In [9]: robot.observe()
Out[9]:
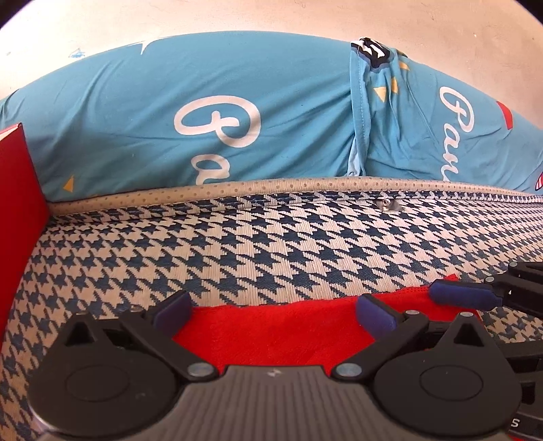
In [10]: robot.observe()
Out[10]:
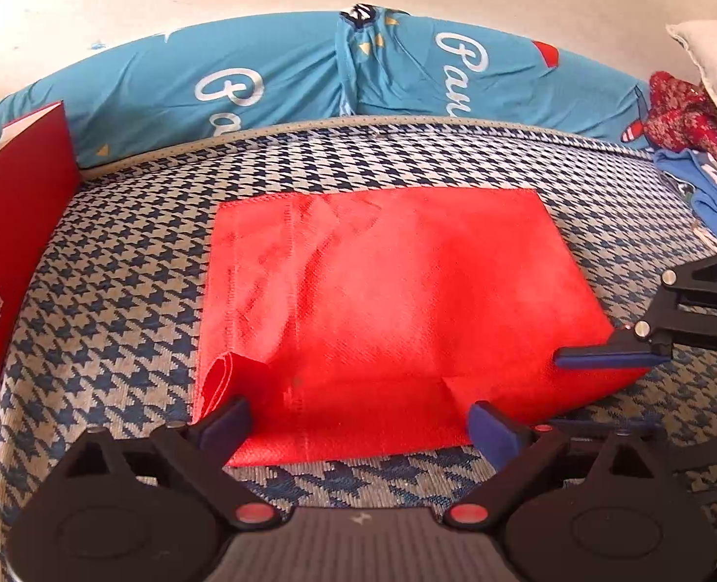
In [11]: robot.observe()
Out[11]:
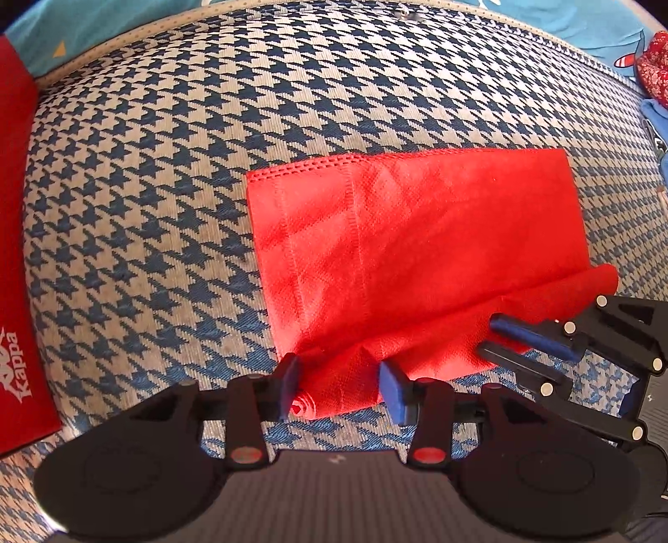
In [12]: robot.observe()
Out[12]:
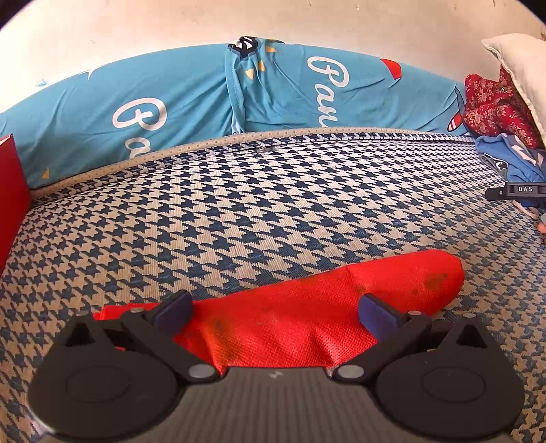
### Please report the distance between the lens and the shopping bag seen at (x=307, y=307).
Measured from the camera, the shopping bag seen at (x=307, y=307) is 0.142 meters away.

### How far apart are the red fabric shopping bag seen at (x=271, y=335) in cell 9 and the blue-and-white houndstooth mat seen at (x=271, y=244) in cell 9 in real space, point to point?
The distance from the red fabric shopping bag seen at (x=271, y=335) in cell 9 to the blue-and-white houndstooth mat seen at (x=271, y=244) in cell 9 is 0.083 meters.

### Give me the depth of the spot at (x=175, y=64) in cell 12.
The range from the camera to the spot at (x=175, y=64) in cell 12 is 0.295 meters.

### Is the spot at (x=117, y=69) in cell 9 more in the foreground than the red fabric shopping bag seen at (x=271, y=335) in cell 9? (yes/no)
no

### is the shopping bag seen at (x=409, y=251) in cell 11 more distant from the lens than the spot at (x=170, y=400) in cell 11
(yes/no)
yes

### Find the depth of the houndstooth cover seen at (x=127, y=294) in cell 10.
The depth at the houndstooth cover seen at (x=127, y=294) in cell 10 is 0.216 meters.

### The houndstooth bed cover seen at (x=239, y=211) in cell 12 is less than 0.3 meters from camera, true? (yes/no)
yes

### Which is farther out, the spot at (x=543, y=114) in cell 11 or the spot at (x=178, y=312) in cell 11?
Of the spot at (x=543, y=114) in cell 11 and the spot at (x=178, y=312) in cell 11, the more remote from the camera is the spot at (x=543, y=114) in cell 11.

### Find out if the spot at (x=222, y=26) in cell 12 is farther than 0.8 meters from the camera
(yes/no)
no

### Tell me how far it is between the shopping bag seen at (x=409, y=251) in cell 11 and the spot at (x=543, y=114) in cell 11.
From the shopping bag seen at (x=409, y=251) in cell 11 to the spot at (x=543, y=114) in cell 11 it is 0.208 meters.

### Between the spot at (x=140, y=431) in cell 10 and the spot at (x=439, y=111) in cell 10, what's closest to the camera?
Out of the spot at (x=140, y=431) in cell 10 and the spot at (x=439, y=111) in cell 10, closest to the camera is the spot at (x=140, y=431) in cell 10.

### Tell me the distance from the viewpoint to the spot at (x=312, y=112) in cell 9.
The spot at (x=312, y=112) in cell 9 sits 0.230 meters from the camera.

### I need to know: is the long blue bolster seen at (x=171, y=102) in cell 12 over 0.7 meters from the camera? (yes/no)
no

